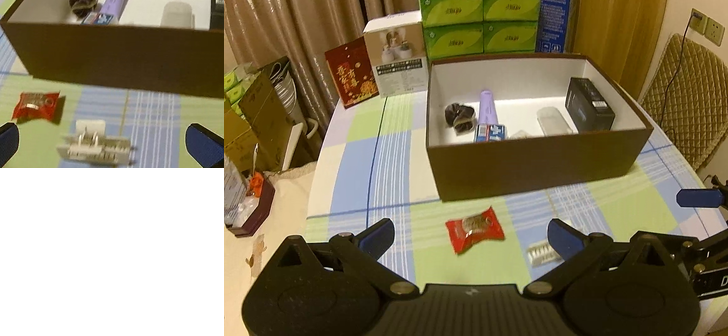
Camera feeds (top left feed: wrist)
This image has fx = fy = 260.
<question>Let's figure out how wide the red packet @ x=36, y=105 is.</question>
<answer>Approximately 3.7 centimeters</answer>
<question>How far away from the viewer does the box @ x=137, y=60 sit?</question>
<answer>Approximately 30.4 centimeters</answer>
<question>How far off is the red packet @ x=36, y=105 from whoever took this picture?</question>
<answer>Approximately 34.4 centimeters</answer>
